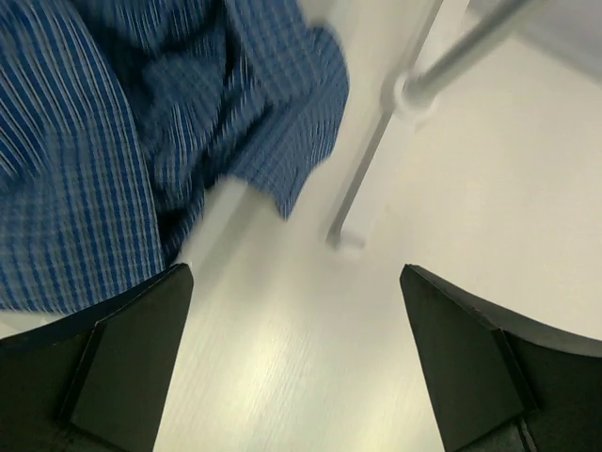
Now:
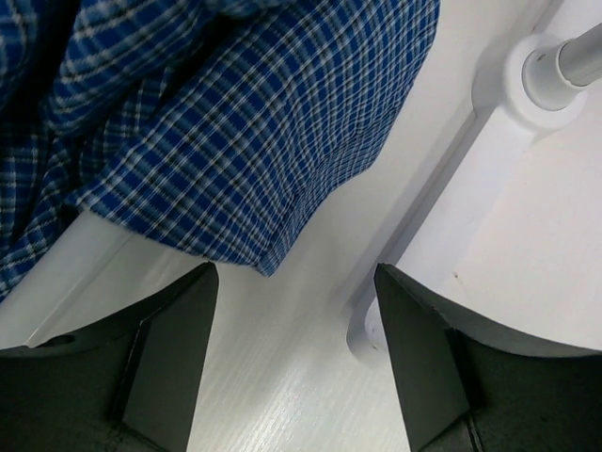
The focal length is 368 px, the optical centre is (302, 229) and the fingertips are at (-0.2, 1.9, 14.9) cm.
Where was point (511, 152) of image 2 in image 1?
[403, 138]
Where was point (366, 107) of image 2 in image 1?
[323, 129]
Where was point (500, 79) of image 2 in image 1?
[391, 98]
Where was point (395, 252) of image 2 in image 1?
[350, 201]
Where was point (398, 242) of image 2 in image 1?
[350, 196]
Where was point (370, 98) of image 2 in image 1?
[324, 122]
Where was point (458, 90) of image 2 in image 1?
[373, 103]
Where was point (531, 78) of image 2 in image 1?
[407, 95]
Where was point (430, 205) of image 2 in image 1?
[364, 173]
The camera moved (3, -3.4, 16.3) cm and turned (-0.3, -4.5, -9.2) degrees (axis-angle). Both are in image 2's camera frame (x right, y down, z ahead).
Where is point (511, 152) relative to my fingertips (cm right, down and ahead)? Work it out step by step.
Same point in image 1: (403, 138)
Lens distortion: small
Corrected for the turn = (403, 138) rotated by (0.3, 4.5, 9.2) degrees = (449, 154)
Parallax in x = 449 − 511 = -62 px
Pixels from centre = 449 − 302 = 147 px
Depth = (focal length × move right − pixels from centre × move ahead) / parallax = (368 × 3 − 147 × 16.3) / (-62) = (1104 − 2396.1) / (-62) = -1292.1 / (-62) = 20.8 cm
Right of the camera ≈ 12.0 cm
Down from the camera ≈ -4.5 cm
From the fingertips = (right, down, depth) − fingertips = (12.0, -4.5, 20.8) − (-0.2, 1.9, 14.9) = (12.2, -6.4, 5.9) cm
Would closing now pinch that exact spot? no
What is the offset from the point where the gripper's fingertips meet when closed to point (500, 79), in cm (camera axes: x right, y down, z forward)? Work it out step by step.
Same point in image 1: (391, 98)
Lens distortion: small
Corrected for the turn = (391, 98) rotated by (0.3, 4.5, 9.2) degrees = (443, 111)
Parallax in x = 443 − 500 = -57 px
Pixels from centre = 443 − 302 = 141 px
Depth = (focal length × move right − pixels from centre × move ahead) / parallax = (368 × 3 − 141 × 16.3) / (-57) = (1104 − 2298.3) / (-57) = -1194.3 / (-57) = 21.0 cm
Right of the camera ≈ 11.4 cm
Down from the camera ≈ -8.7 cm
From the fingertips = (right, down, depth) − fingertips = (11.4, -8.7, 21.0) − (-0.2, 1.9, 14.9) = (11.6, -10.6, 6.1) cm
Would closing now pinch that exact spot? no
